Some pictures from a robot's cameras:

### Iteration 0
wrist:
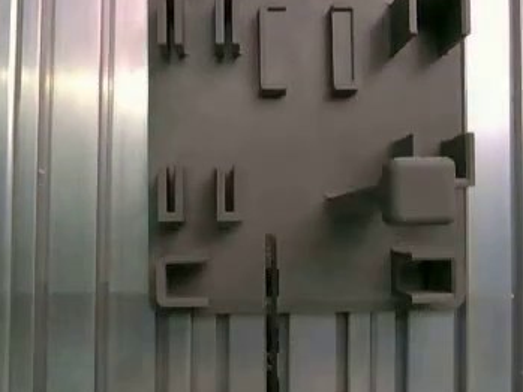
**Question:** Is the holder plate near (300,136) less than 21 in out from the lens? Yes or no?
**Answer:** yes

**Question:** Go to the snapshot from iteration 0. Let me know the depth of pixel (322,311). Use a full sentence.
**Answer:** The range from the camera to pixel (322,311) is 15.3 in.


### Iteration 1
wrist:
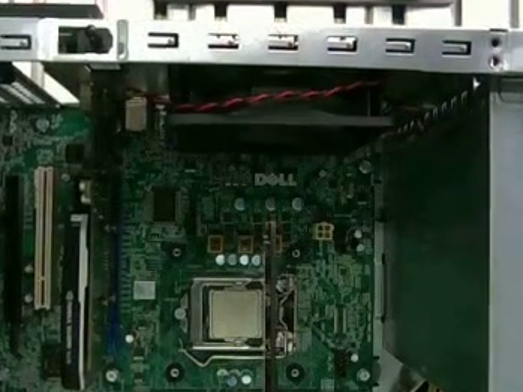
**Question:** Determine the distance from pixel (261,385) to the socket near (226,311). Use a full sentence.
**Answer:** The distance separating pixel (261,385) and the socket near (226,311) is roughly 2.1 in.


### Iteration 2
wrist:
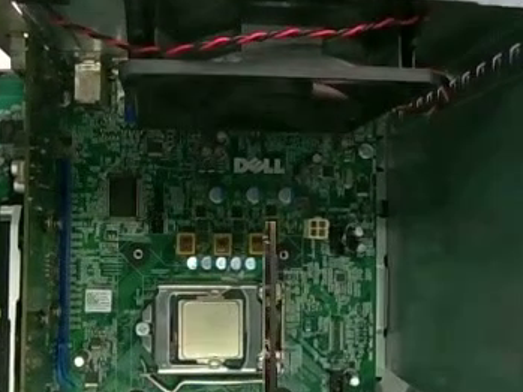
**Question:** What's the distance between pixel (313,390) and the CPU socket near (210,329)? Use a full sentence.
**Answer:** The distance of pixel (313,390) from the CPU socket near (210,329) is about 2.5 in.


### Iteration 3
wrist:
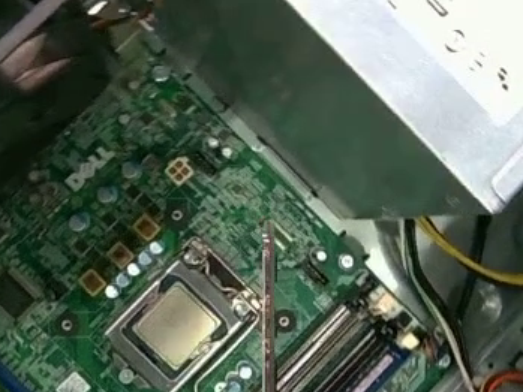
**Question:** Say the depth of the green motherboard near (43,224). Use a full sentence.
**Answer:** In this image, the depth of the green motherboard near (43,224) is roughly 11.2 in.

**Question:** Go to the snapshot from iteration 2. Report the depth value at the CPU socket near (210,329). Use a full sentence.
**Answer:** The CPU socket near (210,329) lies at roughly 11.7 in from the camera.

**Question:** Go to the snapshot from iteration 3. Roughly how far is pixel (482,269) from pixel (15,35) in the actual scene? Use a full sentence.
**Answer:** The Euclidean distance from pixel (482,269) to pixel (15,35) measures 8.5 in.

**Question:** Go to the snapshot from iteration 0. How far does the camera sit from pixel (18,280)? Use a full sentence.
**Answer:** Looking through the camera, pixel (18,280) is about 14.9 in away.

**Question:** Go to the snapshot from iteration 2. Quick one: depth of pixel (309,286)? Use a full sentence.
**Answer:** The range from the camera to pixel (309,286) is 12.3 in.

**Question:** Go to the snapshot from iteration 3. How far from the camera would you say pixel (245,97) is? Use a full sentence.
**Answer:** The depth of pixel (245,97) is 10.7 in.

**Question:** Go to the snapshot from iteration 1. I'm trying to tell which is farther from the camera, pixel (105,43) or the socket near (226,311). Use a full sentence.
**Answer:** Of the pair pixel (105,43) and the socket near (226,311), the one farther out is the socket near (226,311).

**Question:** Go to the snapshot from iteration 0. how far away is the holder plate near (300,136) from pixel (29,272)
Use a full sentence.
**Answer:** The holder plate near (300,136) lies at a distance from pixel (29,272) of about 7.8 in.

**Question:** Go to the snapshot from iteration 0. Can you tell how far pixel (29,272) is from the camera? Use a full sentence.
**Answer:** The image puts pixel (29,272) at a depth of 14.9 in.

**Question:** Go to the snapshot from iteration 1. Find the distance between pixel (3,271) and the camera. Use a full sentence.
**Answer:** The range from the camera to pixel (3,271) is 13.9 in.

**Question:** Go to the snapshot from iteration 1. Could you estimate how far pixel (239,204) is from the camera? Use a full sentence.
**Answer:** The camera is separated from pixel (239,204) by 14.4 in.

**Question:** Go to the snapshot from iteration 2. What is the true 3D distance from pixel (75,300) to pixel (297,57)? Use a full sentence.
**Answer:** The estimated distance from pixel (297,57) to pixel (75,300) is 7.4 in.

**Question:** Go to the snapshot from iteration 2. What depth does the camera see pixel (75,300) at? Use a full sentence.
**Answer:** From the lens, pixel (75,300) is about 11.6 in away.

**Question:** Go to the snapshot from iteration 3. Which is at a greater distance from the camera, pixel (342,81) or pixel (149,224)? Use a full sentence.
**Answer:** Of the pair pixel (342,81) and pixel (149,224), the one farther out is pixel (149,224).

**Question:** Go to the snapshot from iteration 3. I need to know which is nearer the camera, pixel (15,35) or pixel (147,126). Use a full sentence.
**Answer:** Between pixel (147,126) and pixel (15,35), the nearer to the camera turns out to be pixel (15,35).

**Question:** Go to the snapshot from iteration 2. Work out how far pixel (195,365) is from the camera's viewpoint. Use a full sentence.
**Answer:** Looking through the camera, pixel (195,365) is about 11.7 in away.

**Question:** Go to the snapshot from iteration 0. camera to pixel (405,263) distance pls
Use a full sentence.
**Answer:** From the look of it, pixel (405,263) is 15.0 in from the camera.

